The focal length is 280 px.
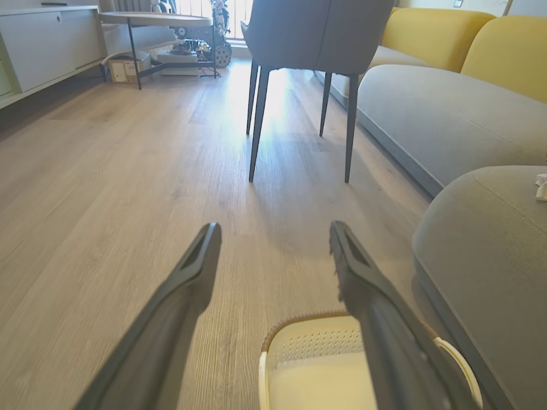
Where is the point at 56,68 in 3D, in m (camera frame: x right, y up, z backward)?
(-1.189, 0.751, -1.491)

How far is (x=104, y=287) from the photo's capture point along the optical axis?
2.154ft

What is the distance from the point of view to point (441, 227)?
1.815ft

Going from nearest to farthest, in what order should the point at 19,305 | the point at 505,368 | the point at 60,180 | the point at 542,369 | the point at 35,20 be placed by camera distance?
the point at 542,369, the point at 505,368, the point at 19,305, the point at 60,180, the point at 35,20

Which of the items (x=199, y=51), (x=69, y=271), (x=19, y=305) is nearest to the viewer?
(x=19, y=305)

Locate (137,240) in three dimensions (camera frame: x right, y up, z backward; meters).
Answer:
(-0.380, -0.099, -0.785)

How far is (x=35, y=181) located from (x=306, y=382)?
1115 millimetres

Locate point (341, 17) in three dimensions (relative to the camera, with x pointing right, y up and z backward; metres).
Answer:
(0.186, 0.516, -0.734)

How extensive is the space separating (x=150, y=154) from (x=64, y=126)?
0.59 m

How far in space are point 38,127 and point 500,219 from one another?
6.122 ft

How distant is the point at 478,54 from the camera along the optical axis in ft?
4.64

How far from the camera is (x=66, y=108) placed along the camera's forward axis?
1.62 meters

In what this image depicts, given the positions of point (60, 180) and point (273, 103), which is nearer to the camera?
point (60, 180)

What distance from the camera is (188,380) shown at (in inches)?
19.92

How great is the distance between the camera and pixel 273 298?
2.149ft

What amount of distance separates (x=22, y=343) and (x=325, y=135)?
4.577ft

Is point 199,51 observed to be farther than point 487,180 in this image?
Yes

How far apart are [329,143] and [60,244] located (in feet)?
3.78

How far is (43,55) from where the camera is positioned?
137.5 cm

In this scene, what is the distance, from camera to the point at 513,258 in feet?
1.32

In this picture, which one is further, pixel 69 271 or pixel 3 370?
pixel 69 271

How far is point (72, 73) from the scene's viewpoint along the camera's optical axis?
1.63 metres

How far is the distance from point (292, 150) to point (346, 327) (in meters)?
0.95
